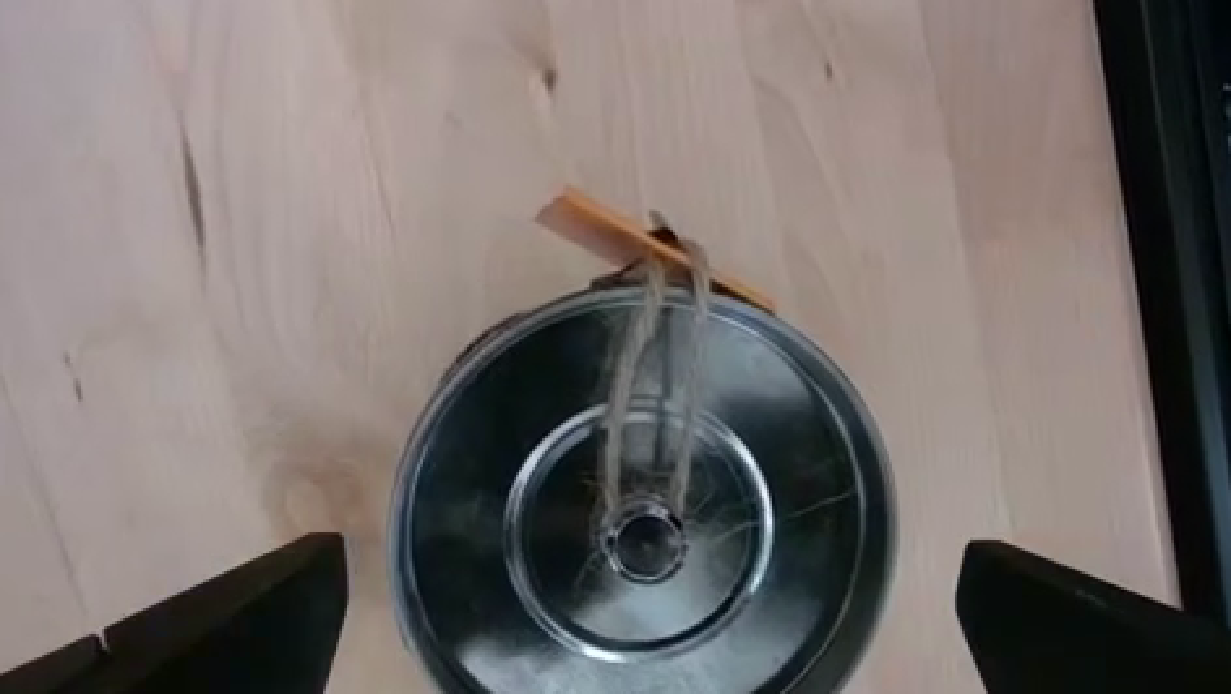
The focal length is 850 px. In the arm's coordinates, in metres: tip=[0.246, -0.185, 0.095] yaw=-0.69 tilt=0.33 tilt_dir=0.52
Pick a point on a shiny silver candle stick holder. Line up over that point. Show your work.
Shiny silver candle stick holder: at (640, 575)
Spot straight below the gripper: (626, 550)
Offset right in the picture ≈ 0.002 m
Offset up in the picture ≈ -0.004 m
Picture right, in the arm's axes = (cos(yaw), sin(yaw)) = (cos(-0.69), sin(-0.69)) = (0.771, -0.637)
Picture up, in the arm's axes = (-sin(yaw), cos(yaw)) = (0.637, 0.771)
Move = offset right · picture right + offset up · picture up = 0.002 · (0.771, -0.637) + (-0.004) · (0.637, 0.771) = (-0.001, -0.004) m
Target = tip + move = (0.246, -0.185) + (-0.001, -0.004) = (0.245, -0.189) m
Length of the move = √((-0.001)² + (-0.004)²) = 0.004 m
Already lined up (within 0.02 m)? 0.004 < 0.02, so yes
